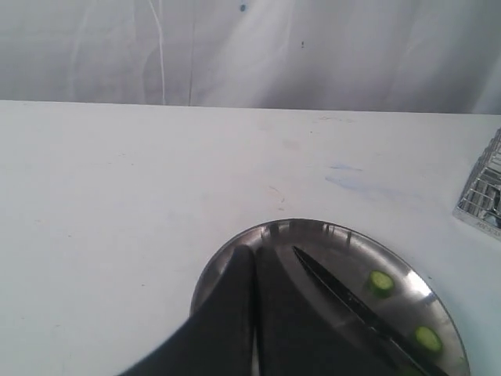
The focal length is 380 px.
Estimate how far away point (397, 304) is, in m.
0.407
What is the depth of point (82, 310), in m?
0.365
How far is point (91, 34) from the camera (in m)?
0.635
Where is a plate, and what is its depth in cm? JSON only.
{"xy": [350, 254], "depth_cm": 46.0}
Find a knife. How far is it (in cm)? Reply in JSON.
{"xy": [337, 287], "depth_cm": 42.2}
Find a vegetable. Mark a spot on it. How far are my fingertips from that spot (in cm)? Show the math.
Where the fingertips would meet: pixel (254, 273), depth ~ 12.0 cm
Vegetable: pixel (381, 285), depth ~ 41.6 cm
Forward = object depth - fingertip depth = 41.6 - 12.0 = 29.6 cm
Right of the fingertips ~ 14.0 cm
Down from the fingertips ~ 9.1 cm
Total distance = sqrt(forward**2 + right**2 + down**2) = sqrt(29.6**2 + 14.0**2 + 9.1**2) = 34.0 cm
